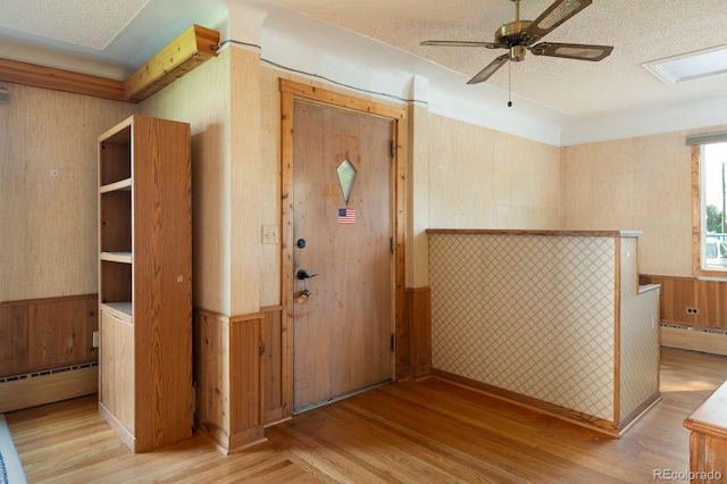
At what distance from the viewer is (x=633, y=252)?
2.94 meters

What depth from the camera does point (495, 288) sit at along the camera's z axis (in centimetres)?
347

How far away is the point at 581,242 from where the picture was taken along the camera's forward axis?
2.95 meters

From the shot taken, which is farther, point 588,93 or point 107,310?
point 588,93

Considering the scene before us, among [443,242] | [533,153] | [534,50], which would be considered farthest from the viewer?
[533,153]

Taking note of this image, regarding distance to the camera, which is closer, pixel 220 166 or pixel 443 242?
pixel 220 166

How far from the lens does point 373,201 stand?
11.8 feet

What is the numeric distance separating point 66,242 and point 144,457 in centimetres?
181

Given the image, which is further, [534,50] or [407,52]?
[407,52]

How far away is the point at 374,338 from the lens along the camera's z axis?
143 inches

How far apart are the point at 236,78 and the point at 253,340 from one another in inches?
62.4

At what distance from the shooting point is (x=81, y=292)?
342cm

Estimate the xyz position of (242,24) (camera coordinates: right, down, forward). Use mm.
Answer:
(-727, -1307, 2625)

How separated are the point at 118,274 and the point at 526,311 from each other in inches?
120

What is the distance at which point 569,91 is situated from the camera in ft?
14.0

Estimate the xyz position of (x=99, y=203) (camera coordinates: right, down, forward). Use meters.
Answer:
(-1.91, -0.28, 3.17)

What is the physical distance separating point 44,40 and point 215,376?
8.30 ft

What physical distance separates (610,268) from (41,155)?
4.10 meters

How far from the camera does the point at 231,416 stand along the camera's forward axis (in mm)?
2596

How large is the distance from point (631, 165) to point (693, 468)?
193 inches

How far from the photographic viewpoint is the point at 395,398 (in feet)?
11.2

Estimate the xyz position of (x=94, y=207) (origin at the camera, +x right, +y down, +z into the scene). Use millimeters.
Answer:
(-2146, -277, 3490)

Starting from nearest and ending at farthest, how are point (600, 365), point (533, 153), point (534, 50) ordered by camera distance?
point (534, 50) < point (600, 365) < point (533, 153)
